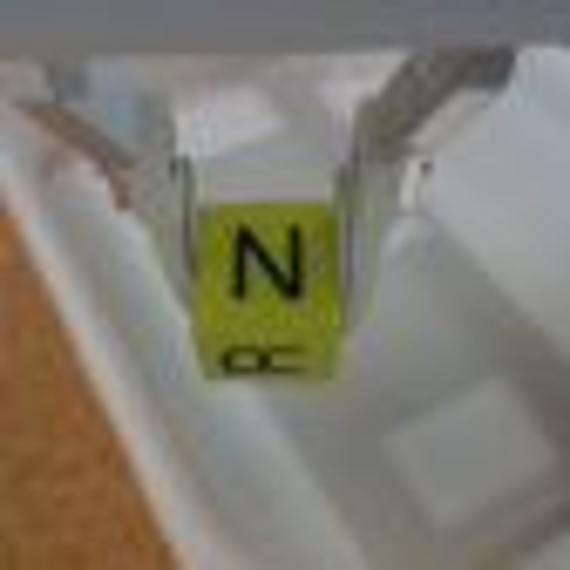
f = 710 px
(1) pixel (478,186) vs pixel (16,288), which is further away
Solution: pixel (478,186)
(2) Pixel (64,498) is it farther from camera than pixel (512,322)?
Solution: no
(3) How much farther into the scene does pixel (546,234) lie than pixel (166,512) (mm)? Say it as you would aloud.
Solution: two hundred eleven millimetres
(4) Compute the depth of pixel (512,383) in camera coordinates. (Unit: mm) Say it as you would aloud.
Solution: three hundred seventy-three millimetres
